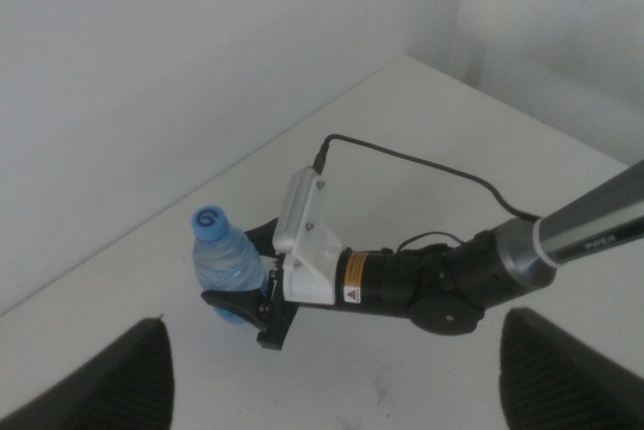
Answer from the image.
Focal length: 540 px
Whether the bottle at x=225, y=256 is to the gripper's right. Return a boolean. false
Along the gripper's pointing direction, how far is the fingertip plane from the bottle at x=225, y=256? 13.6 in
